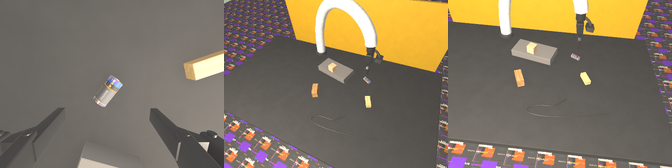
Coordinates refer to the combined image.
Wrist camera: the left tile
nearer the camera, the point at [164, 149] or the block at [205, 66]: The block at [205, 66]
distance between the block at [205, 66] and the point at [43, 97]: 280 mm
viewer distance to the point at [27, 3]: 176 mm
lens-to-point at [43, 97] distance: 208 mm
